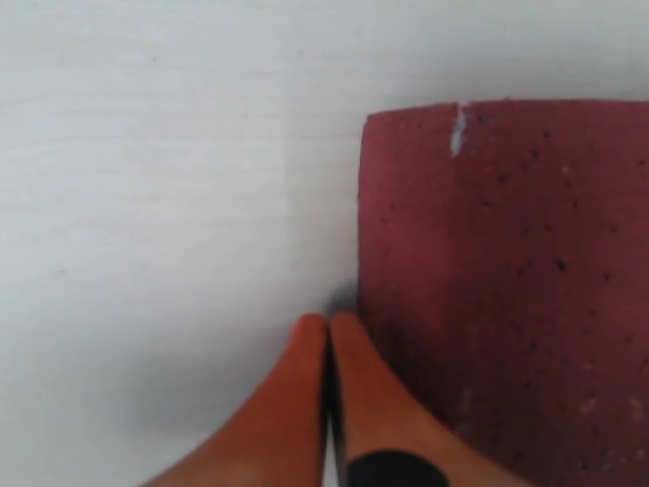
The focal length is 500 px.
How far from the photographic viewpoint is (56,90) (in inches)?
4.40

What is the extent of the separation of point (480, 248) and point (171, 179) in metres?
0.073

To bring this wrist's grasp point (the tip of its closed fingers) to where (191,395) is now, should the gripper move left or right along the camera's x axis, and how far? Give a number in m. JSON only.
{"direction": "left", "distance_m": 0.036}

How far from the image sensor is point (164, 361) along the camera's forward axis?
12.8 cm

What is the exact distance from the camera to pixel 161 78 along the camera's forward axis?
11.7 cm

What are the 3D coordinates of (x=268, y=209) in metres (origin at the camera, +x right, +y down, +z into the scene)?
(-0.014, -0.003, 0.129)

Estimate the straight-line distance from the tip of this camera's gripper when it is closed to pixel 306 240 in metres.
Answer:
0.030

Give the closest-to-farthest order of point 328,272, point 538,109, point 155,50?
point 538,109 < point 155,50 < point 328,272

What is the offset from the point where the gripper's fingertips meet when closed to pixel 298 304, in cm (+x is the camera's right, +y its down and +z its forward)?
(-0.8, -0.9, 1.5)

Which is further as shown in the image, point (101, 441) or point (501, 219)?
point (101, 441)

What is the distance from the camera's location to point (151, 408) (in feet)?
0.423

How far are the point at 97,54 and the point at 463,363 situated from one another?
0.102 meters

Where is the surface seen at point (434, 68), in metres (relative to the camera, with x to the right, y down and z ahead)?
(0.030, -0.041, 0.134)

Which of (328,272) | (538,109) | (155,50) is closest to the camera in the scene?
(538,109)

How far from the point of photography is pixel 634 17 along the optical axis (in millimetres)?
148

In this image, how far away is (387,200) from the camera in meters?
0.110

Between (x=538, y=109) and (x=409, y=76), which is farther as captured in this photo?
(x=409, y=76)

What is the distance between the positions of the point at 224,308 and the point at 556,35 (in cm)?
11.9

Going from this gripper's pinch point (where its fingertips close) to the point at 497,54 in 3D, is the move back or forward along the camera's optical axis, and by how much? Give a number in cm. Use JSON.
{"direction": "forward", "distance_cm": 1.9}

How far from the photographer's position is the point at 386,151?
11.0 cm

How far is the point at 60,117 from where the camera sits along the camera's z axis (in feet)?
0.370

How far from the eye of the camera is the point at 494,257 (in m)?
0.091

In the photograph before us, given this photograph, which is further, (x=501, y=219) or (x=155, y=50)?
(x=155, y=50)

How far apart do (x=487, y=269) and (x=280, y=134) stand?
6.2 cm

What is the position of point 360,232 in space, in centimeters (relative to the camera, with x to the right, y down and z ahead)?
(1.0, 0.3, 13.0)

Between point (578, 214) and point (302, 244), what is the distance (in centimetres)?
6.7

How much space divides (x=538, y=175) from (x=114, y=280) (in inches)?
3.82
